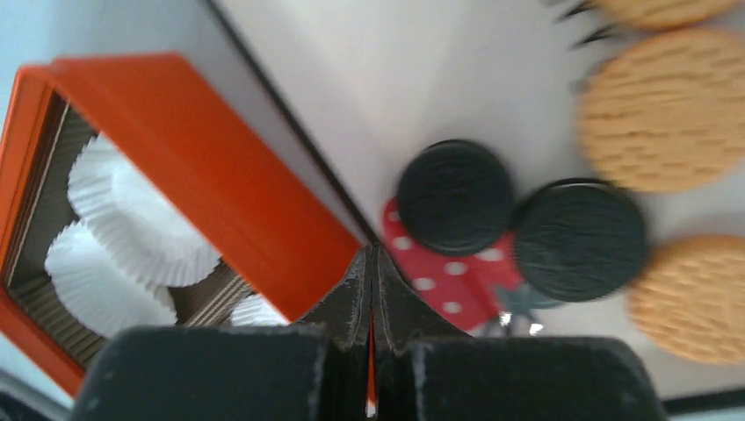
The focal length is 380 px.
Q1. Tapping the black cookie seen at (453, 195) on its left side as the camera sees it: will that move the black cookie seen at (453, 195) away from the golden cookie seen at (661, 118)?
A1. no

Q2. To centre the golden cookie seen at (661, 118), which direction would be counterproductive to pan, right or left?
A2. left

